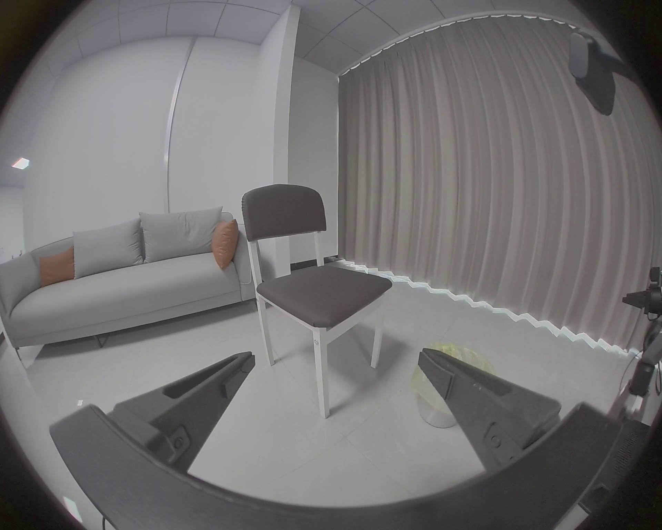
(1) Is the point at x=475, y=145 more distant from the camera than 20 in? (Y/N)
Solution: Y
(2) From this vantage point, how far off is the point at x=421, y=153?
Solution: 55.6 in
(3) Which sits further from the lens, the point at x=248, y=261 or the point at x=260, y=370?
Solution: The point at x=248, y=261
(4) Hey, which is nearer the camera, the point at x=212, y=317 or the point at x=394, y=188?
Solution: The point at x=212, y=317
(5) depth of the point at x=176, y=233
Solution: 43.6 in
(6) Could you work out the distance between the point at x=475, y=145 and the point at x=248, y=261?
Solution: 77.8 in
